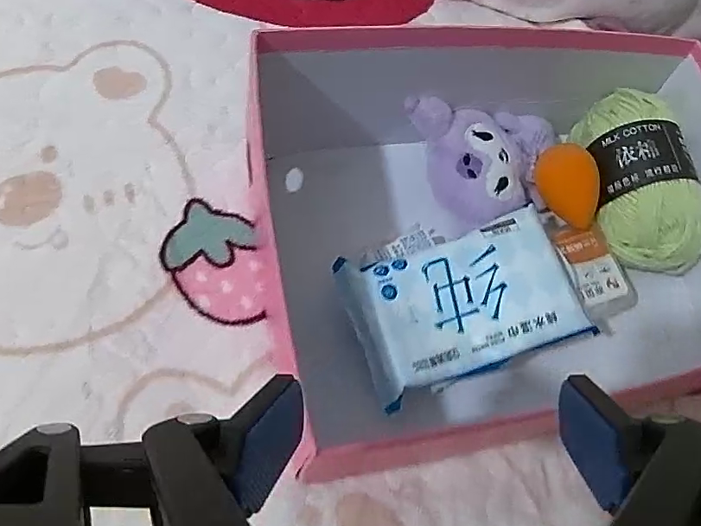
Operator: The pink box @ (x=337, y=173) stays put; if you carried the orange sponge there, would you move it right or left across the image?
Robot: left
Operator: For the green yarn ball, the stationary target, which direction must the pink box @ (x=337, y=173) be moved horizontally in the image?
Robot: right
Operator: Would the orange sponge be narrow enough to fit between fingers spread 7 cm apart?
Robot: yes
Operator: Across the image, toward the purple plush toy, which way does the green yarn ball need to go? Left or right?
Robot: left
